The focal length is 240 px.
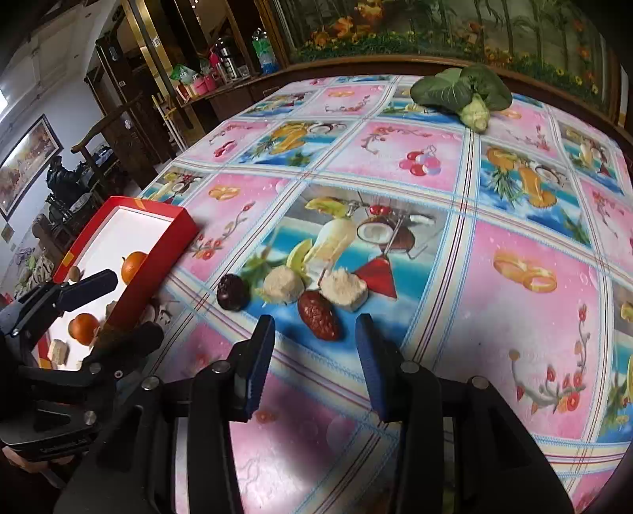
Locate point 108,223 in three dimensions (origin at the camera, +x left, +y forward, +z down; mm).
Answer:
(338, 293, -61)

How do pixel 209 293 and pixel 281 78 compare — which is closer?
pixel 209 293

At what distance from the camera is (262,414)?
109 mm

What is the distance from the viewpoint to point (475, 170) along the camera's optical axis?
17.8 centimetres

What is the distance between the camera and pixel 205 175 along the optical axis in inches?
11.79

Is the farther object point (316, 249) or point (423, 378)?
point (316, 249)

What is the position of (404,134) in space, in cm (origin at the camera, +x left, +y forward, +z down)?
(-10.4, 23.9, -14.5)

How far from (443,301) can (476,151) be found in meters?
0.18

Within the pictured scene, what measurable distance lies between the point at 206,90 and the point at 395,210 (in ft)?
6.19

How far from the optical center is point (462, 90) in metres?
0.20

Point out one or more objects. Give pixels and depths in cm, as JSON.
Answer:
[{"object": "counter", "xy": [514, 316], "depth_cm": 10.1}, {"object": "leafy green vegetable", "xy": [463, 91], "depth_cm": 19.9}, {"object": "red date", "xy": [319, 315], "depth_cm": 12.4}, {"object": "dark date", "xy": [232, 293], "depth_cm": 14.6}]

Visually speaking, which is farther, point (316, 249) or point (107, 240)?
point (107, 240)

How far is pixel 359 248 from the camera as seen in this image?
159mm

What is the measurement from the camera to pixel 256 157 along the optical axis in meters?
0.28

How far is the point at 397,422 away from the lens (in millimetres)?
92

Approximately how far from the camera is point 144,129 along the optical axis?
8.124 feet

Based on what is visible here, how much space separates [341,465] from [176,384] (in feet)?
0.27

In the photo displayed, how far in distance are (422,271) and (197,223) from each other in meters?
0.21
